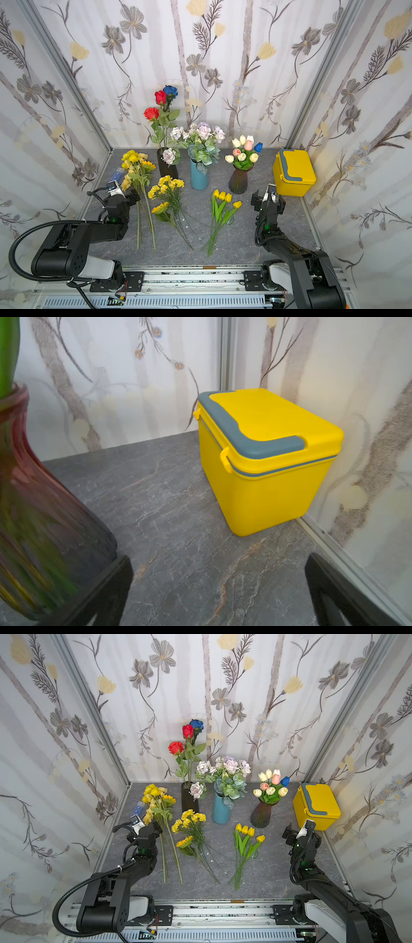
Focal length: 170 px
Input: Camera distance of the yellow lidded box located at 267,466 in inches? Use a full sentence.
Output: From the lens, the yellow lidded box located at 267,466 is about 7.7 inches away.
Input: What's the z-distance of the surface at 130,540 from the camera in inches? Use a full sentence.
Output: The distance between the lens and the surface at 130,540 is 11.6 inches.
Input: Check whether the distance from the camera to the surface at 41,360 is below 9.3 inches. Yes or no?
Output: No
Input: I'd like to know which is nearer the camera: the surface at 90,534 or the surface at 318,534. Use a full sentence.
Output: In the depth comparison of the surface at 90,534 and the surface at 318,534, the closer one is the surface at 90,534.
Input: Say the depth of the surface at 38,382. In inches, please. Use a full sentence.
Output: Relative to the camera, the surface at 38,382 sits at a depth of 15.6 inches.
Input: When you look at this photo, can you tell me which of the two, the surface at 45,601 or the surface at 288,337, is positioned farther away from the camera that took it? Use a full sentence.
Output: From the camera's viewpoint, the farther of the surface at 45,601 and the surface at 288,337 is the surface at 288,337.
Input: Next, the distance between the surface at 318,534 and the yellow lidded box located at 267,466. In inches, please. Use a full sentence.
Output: distance from the surface at 318,534 to the yellow lidded box located at 267,466 is roughly 7.7 inches
